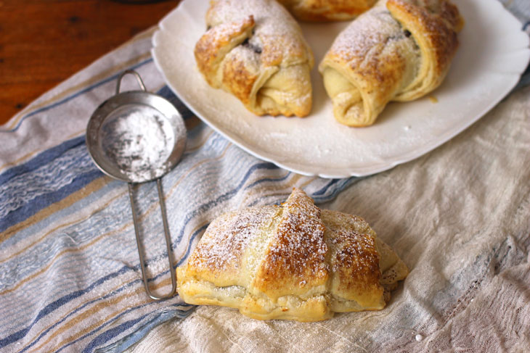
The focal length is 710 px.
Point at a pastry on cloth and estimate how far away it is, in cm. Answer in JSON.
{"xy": [290, 262], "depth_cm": 39.8}
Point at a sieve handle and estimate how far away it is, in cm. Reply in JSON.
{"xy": [166, 243], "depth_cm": 46.2}
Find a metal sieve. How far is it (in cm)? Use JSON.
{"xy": [139, 148], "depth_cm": 50.2}
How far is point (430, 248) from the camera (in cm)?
44.5
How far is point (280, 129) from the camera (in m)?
0.513
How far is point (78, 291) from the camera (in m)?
0.445
